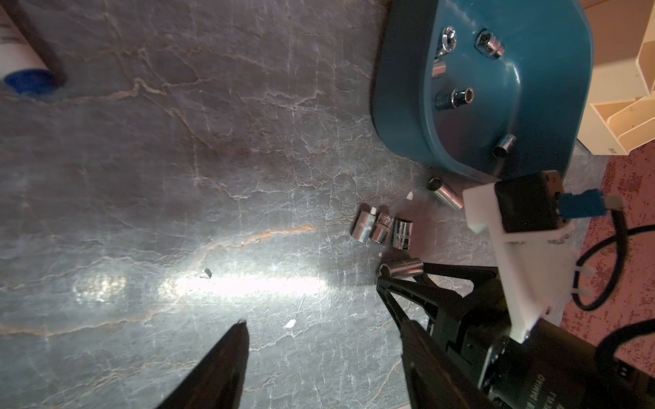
**my fingertips and the chrome socket seen at column 403, row 266, less than 13 inches apart? Reply YES or NO.**
YES

